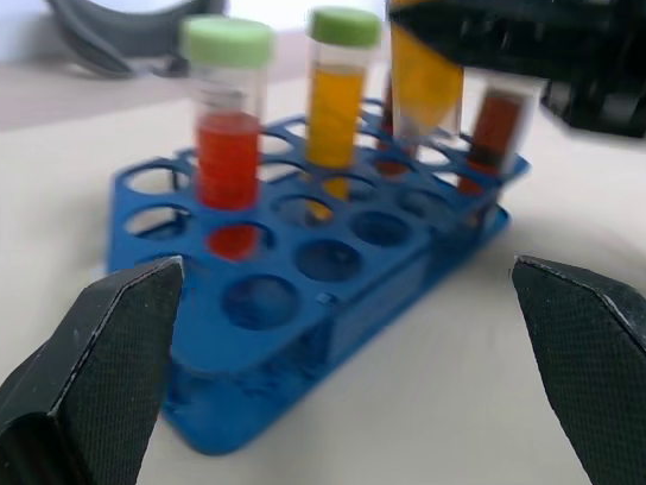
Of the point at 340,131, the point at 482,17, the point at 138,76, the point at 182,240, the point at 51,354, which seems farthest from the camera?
the point at 138,76

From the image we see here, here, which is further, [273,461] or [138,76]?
[138,76]

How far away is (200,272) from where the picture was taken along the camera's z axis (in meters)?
0.172

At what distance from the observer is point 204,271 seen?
0.173m

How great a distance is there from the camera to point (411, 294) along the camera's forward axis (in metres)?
0.231

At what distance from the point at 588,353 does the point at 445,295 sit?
0.172 m

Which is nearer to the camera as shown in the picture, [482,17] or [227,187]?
[482,17]

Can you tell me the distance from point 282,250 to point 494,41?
10.4 centimetres

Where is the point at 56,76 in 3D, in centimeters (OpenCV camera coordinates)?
(-26.8, -16.7, 45.7)

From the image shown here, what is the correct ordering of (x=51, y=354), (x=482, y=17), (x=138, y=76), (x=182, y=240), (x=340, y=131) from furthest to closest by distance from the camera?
1. (x=138, y=76)
2. (x=340, y=131)
3. (x=182, y=240)
4. (x=482, y=17)
5. (x=51, y=354)

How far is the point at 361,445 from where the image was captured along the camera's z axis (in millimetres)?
171

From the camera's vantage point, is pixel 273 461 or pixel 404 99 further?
pixel 404 99

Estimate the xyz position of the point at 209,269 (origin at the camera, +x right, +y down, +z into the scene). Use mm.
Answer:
(-42, 10, 174)

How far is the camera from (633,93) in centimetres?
15.0

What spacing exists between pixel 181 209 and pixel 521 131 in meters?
0.181

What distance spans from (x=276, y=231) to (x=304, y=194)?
37 millimetres

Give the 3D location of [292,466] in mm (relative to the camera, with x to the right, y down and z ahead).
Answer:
(-10, 77, 162)

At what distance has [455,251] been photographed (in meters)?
0.267

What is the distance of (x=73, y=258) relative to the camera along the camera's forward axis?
9.33 inches

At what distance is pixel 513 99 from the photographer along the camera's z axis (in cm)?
24.2

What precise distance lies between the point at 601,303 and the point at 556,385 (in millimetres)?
21

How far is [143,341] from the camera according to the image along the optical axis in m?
0.077

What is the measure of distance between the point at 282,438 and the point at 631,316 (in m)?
0.131
